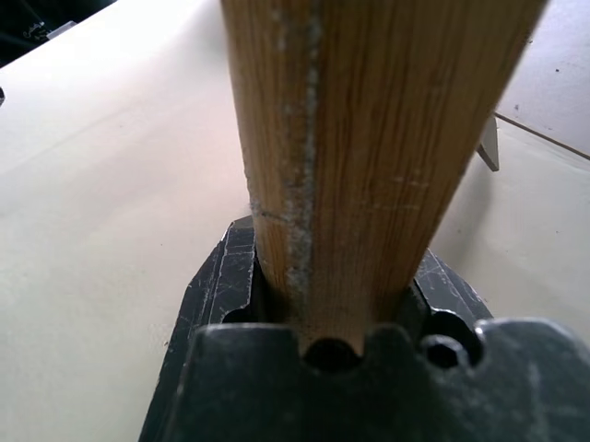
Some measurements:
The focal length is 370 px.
Input: Which of these is closer to the viewer: the point at (432, 73) or the point at (220, 264)?
Output: the point at (432, 73)
Input: I'd like the distance from the camera to the point at (516, 63). Roughly is fine. Spell it out.
Output: five centimetres
Input: How far off is the point at (190, 320) from whoever took this picture? Roughly is fine. Spell it out.
Output: six centimetres
Input: What distance separates the point at (338, 185) from the camera? Roughly is fine. Spell it out.
Output: six centimetres
Input: What's the camera depth reading for the point at (194, 328)? Roughly is fine. Spell it out.
Output: six centimetres
